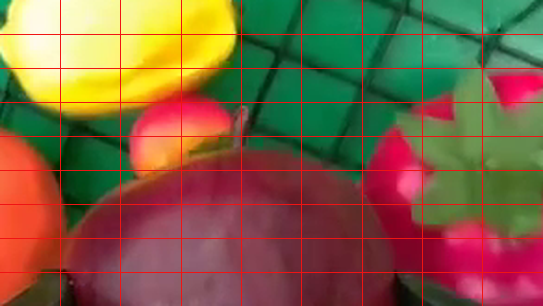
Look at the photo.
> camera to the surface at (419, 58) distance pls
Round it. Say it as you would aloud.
Eight inches
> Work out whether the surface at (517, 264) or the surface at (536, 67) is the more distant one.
The surface at (536, 67)
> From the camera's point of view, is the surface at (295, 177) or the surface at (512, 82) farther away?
The surface at (512, 82)
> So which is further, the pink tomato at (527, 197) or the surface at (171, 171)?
The pink tomato at (527, 197)
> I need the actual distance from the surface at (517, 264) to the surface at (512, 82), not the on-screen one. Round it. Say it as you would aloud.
Two inches
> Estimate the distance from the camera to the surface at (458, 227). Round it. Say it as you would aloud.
Six inches
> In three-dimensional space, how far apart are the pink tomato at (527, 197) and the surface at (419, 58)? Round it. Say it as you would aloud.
Three inches
